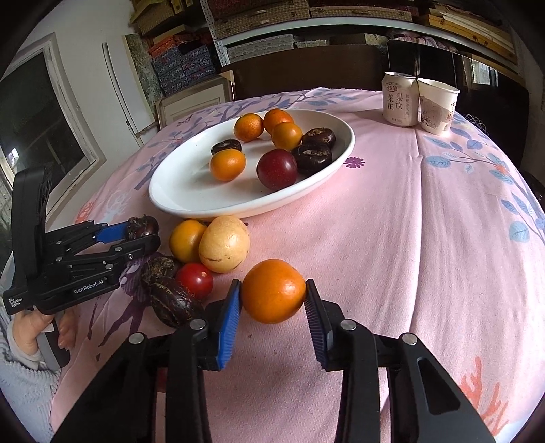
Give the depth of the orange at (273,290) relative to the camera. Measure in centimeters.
10.1 centimetres
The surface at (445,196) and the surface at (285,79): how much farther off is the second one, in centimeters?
76.5 centimetres
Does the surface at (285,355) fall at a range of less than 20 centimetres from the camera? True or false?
true
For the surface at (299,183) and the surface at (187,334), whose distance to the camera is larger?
the surface at (299,183)
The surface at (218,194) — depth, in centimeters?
21.8 centimetres
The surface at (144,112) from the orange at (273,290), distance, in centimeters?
166.1 centimetres
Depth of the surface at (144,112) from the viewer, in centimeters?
112.8 centimetres
